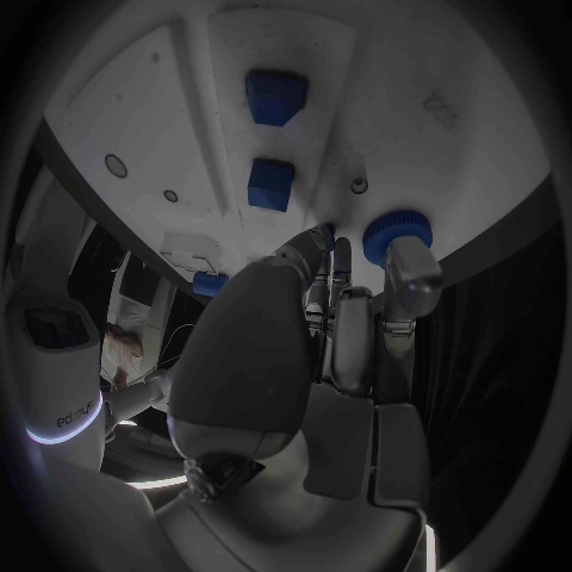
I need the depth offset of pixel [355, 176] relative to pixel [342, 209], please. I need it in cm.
-4.0 centimeters.

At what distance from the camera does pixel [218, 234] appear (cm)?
16.1 centimeters.

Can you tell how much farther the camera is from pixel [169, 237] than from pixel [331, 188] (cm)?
6.8 centimeters.

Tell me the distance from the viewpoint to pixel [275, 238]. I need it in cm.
13.9 centimeters.

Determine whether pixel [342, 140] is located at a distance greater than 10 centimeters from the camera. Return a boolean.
False

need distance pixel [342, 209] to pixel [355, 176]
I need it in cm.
4.0 centimeters.

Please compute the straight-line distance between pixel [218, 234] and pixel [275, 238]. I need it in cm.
6.9 centimeters.

